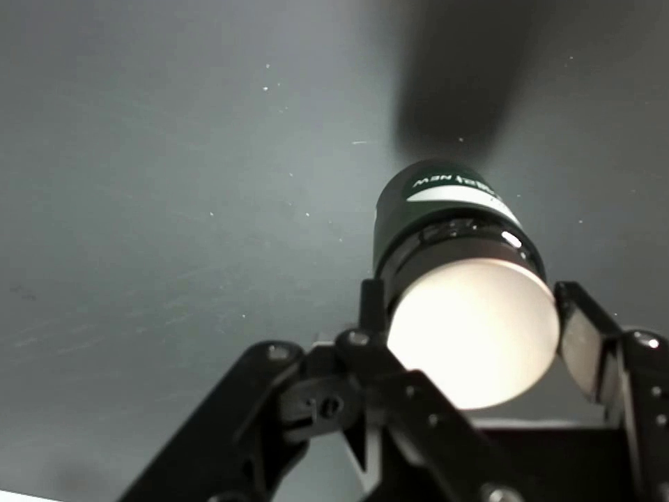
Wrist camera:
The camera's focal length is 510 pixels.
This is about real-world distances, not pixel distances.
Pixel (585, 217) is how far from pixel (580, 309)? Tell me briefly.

roughly 8.6 inches

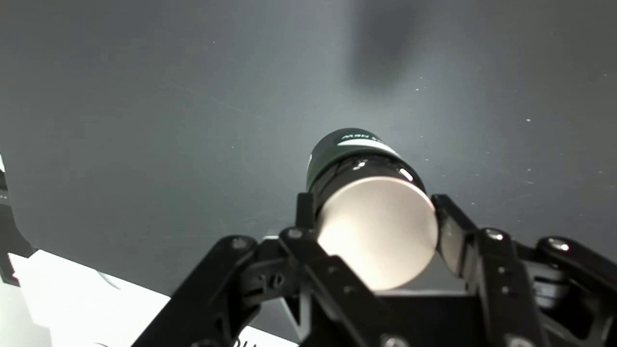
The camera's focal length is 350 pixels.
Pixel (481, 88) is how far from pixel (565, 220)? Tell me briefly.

roughly 7.7 inches

